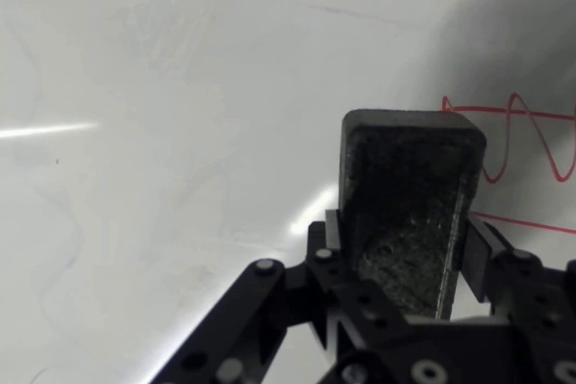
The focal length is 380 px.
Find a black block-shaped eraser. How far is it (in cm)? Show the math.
Location: (412, 159)
Edge pixels: (338, 200), (465, 218)
Size in pixels = √((465 - 338)² + (218 - 200)²) = 128 px
Physical size ≈ 4.9 cm
Depth = focal length · physical size / size in pixels = 380 · 4.9 / 128 = 14.5 cm
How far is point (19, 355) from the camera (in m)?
0.330
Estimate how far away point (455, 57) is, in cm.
19.5
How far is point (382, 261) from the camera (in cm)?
15.1
